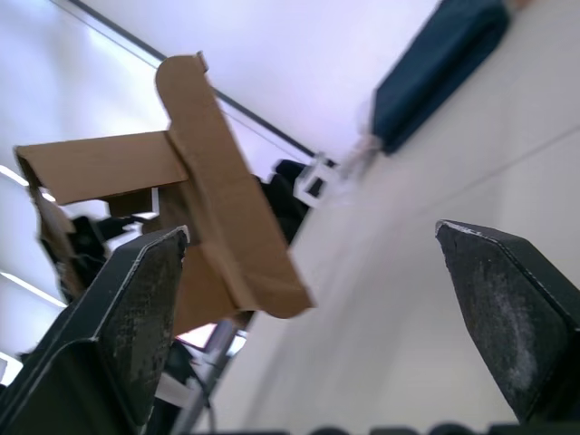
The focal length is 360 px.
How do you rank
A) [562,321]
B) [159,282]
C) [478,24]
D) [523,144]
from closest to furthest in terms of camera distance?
[562,321], [159,282], [523,144], [478,24]

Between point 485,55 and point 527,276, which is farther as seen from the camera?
point 485,55

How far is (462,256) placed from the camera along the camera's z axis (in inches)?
3.49

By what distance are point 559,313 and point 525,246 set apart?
0.064ft

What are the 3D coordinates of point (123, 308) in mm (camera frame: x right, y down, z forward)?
(-29, 17, 62)

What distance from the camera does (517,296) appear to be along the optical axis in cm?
6.7

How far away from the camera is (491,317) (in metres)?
0.075

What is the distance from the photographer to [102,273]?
69 millimetres

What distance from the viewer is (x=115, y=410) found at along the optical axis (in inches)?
2.44

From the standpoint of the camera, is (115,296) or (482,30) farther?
(482,30)

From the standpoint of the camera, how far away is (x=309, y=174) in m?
0.820

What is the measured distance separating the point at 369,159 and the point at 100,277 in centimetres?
62.9

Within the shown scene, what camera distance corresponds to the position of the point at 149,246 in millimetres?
77

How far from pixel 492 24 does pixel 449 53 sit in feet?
0.174

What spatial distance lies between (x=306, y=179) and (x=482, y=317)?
0.750 m

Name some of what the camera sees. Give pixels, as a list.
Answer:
- box (217, 217)

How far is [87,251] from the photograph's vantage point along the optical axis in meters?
0.290

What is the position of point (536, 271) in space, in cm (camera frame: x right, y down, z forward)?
(4.7, 1.1, 6.6)
